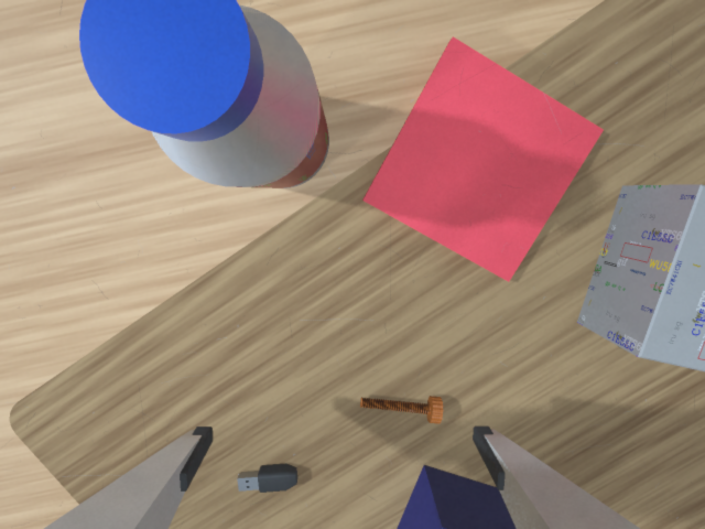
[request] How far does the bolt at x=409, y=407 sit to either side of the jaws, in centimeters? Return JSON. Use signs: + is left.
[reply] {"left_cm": -4}
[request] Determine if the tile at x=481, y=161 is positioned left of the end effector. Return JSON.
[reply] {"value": false}
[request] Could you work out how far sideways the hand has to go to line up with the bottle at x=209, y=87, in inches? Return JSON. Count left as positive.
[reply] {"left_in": 1}
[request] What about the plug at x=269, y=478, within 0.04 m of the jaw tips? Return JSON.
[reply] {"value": false}
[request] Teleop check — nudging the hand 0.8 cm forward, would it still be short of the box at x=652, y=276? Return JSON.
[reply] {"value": true}
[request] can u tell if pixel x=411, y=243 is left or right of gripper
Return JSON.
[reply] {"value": "right"}
